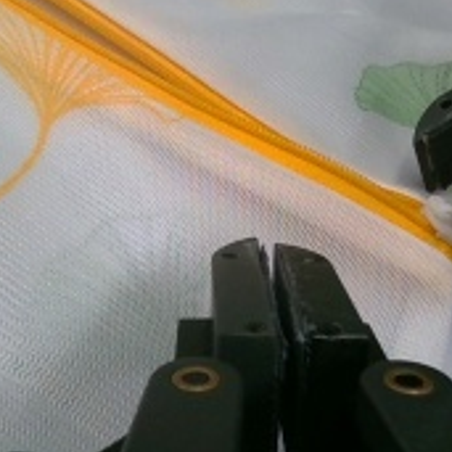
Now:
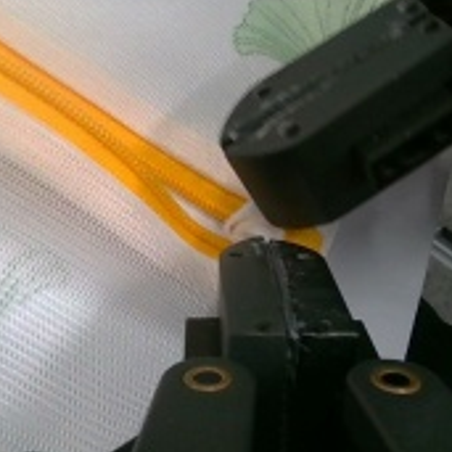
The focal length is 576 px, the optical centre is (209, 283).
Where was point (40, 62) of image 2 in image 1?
[212, 87]
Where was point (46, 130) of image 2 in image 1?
[221, 143]
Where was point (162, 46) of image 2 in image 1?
[304, 72]
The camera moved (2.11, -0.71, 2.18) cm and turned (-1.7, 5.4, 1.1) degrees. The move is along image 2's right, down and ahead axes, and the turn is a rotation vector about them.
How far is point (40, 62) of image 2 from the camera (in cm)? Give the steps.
In image 1: (212, 87)
Lens distortion: small
Without the rotation = (212, 87) rotated by (1.7, -5.4, -1.1) degrees = (153, 67)
Parallax in x = 153 - 40 = 113 px
Pixels from centre = 153 - 209 = -56 px
Depth = (focal length · move right - pixels from centre · move ahead) / parallax = (576 · 2.11 - (-56) · 2.18) / 113 = (1215.36 - (-122.08)) / 113 = 1337.44 / 113 = 11.8 cm
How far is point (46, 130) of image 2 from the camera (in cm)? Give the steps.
In image 1: (221, 143)
Lens distortion: small
Without the rotation = (221, 143) rotated by (1.7, -5.4, -1.1) degrees = (164, 125)
Parallax in x = 164 - 46 = 118 px
Pixels from centre = 164 - 209 = -45 px
Depth = (focal length · move right - pixels from centre · move ahead) / parallax = (576 · 2.11 - (-45) · 2.18) / 118 = (1215.36 - (-98.1)) / 118 = 1313.46 / 118 = 11.1 cm
